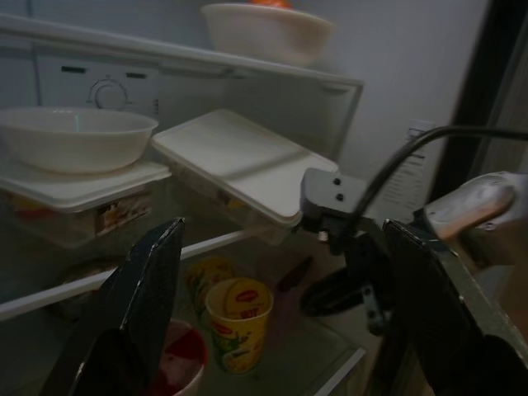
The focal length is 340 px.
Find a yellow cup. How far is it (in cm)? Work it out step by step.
Position in the image: (239, 304)
Opposite edges: (235, 278), (250, 370)
Span in the image = √((250 - 235)² + (370 - 278)²) = 93 px
Actual span ≈ 11.9 cm
Distance = focal length · actual span / span in the image = 340 · 11.9 / 93 = 43.5 cm
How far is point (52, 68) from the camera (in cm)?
41.8
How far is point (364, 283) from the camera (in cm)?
26.0
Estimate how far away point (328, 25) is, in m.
0.375
